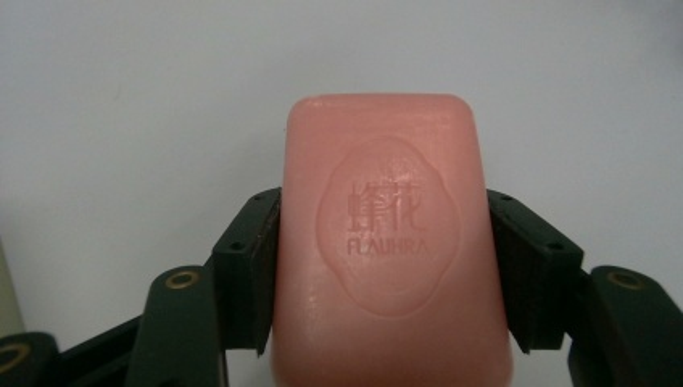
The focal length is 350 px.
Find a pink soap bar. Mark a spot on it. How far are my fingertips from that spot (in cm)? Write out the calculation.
Where the fingertips would meet: at (371, 216), depth ≈ 11.4 cm
Pink soap bar: at (390, 315), depth ≈ 6.6 cm
Forward = object depth - fingertip depth = 6.6 - 11.4 = -4.8 cm
Right of the fingertips ≈ 0.0 cm
Down from the fingertips ≈ 1.6 cm
Total distance = √(forward² + right² + down²) = √((-4.8)² + 0.0² + 1.6²) = 5.1 cm
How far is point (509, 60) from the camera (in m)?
0.17
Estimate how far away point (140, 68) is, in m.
0.17
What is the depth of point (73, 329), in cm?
12.1
